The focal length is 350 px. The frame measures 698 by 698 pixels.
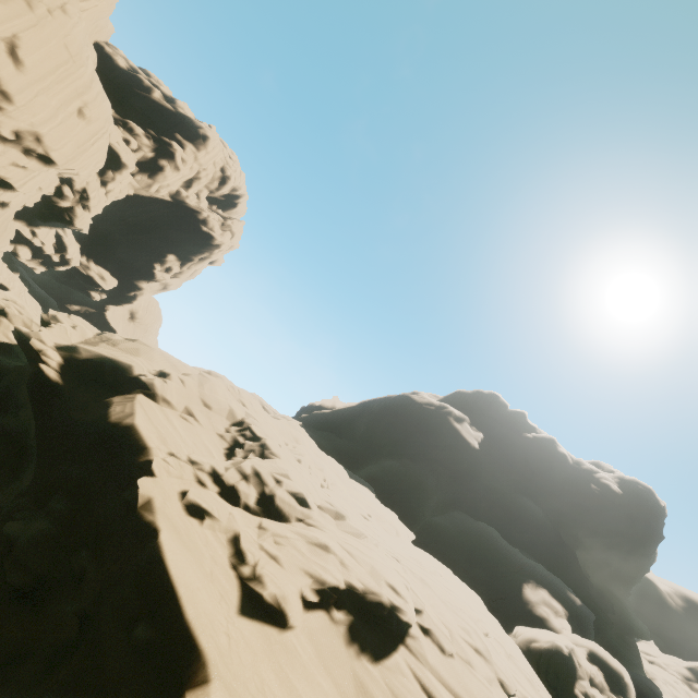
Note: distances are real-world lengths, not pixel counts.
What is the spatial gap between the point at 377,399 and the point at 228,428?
38.9m

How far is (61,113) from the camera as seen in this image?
94.7 ft

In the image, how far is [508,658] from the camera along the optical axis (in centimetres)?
1591

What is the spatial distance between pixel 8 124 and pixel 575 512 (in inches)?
2683

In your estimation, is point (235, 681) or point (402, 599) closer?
point (235, 681)

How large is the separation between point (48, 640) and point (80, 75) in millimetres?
40209

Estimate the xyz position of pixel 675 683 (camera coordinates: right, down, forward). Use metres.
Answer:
(42.73, 43.73, 45.66)

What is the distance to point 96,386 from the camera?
13641 mm

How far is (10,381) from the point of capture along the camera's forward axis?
14.8 m

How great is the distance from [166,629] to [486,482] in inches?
1789

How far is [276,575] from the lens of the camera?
938cm

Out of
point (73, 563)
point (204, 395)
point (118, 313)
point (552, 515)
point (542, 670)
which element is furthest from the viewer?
point (118, 313)

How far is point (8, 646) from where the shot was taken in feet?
23.8

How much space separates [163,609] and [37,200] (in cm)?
4474

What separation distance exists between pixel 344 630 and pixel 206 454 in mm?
7666

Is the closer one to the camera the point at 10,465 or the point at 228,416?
the point at 10,465

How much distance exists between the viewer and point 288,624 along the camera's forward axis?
845 centimetres

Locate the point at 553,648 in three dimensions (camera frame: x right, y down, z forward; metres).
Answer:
(12.07, 17.67, 20.59)

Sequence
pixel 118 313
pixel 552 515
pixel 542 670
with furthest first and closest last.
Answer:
pixel 118 313 > pixel 552 515 > pixel 542 670

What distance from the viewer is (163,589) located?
7.40m

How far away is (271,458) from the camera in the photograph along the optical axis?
1569 centimetres

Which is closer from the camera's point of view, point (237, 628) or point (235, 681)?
point (235, 681)

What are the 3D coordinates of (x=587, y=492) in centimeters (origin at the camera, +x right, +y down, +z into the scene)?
(3192, 1921, 4675)
